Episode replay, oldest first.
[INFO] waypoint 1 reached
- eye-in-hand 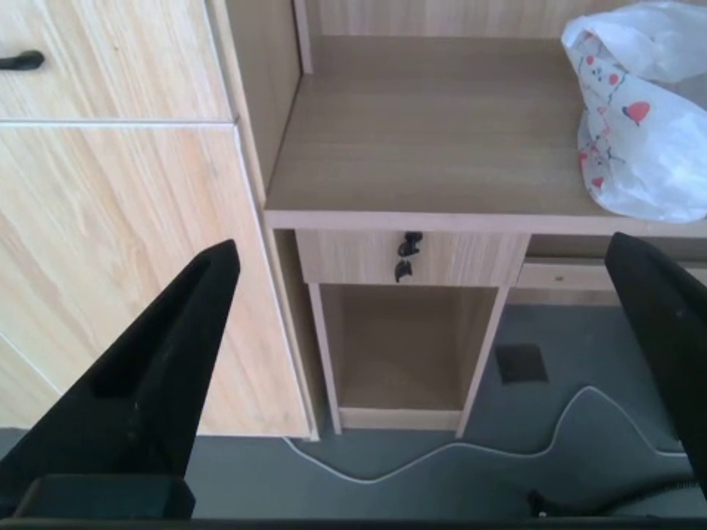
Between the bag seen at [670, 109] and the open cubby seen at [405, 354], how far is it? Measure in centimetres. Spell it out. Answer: Sixty-four centimetres
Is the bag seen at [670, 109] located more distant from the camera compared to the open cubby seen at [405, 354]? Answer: Nope
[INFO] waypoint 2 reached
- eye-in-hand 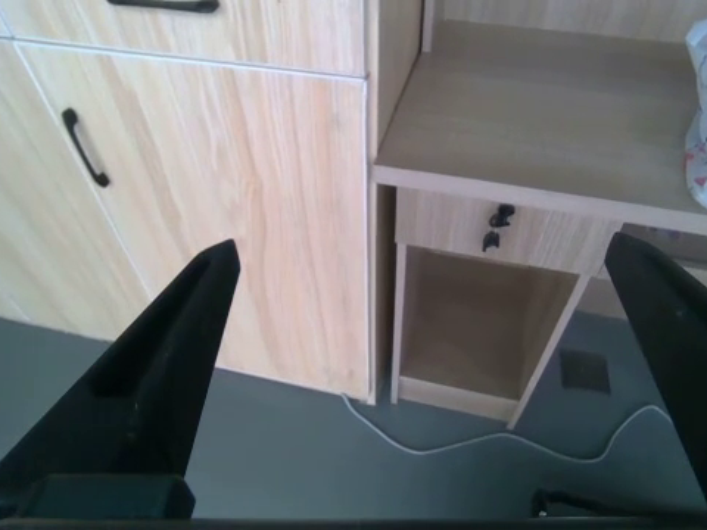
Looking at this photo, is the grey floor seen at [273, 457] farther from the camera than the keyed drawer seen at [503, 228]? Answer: Yep
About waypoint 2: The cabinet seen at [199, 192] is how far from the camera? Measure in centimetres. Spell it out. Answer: Sixty-five centimetres
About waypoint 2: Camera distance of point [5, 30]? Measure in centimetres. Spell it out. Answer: Fifty-five centimetres
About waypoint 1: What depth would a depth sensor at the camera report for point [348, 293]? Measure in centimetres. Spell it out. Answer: One hundred seven centimetres
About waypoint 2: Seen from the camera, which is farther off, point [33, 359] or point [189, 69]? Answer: Point [33, 359]
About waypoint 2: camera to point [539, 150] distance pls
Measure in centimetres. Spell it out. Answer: Fifty-seven centimetres
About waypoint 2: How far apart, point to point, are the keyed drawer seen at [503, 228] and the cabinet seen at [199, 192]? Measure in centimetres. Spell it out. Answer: Thirty-nine centimetres
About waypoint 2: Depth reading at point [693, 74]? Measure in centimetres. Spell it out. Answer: Sixty-eight centimetres
